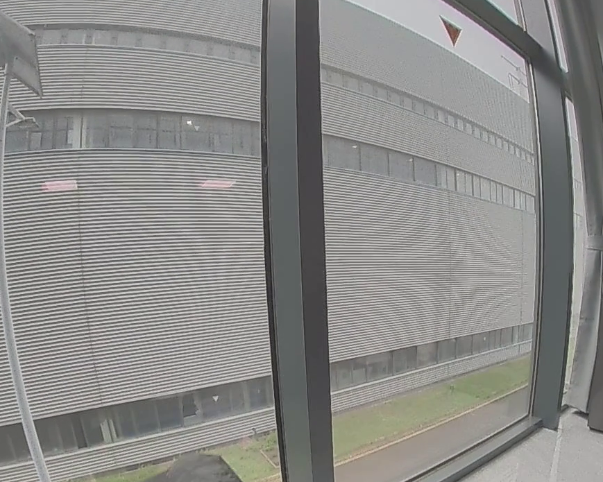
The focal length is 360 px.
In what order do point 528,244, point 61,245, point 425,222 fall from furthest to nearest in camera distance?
1. point 528,244
2. point 425,222
3. point 61,245

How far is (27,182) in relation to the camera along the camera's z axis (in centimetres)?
63.2

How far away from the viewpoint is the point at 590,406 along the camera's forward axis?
4.451 feet

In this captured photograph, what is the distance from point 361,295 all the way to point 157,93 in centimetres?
71.6

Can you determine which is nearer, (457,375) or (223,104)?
(223,104)

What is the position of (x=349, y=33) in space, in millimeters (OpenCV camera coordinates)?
(129, -637, 1075)

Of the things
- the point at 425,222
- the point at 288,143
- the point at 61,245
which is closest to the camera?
the point at 61,245

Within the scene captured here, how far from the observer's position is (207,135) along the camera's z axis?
0.831 m

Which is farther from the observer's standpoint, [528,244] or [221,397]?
[528,244]

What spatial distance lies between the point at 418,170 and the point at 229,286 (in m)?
0.733

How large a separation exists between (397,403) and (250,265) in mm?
663

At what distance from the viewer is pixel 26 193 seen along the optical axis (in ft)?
2.064

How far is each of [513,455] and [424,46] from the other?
1.736 meters

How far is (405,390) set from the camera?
3.536 feet

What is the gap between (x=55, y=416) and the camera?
59.6cm

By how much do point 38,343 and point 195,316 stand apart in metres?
0.330

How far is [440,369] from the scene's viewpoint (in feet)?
3.847

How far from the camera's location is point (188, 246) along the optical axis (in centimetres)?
78.5

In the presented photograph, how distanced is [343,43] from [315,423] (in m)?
1.057

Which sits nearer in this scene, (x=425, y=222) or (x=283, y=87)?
(x=283, y=87)

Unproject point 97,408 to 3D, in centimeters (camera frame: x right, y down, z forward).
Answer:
(-43.5, 31.7, 64.2)

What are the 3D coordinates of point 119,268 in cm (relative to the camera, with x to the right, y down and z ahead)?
(-36.8, 3.9, 70.7)

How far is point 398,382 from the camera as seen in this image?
41.85 inches
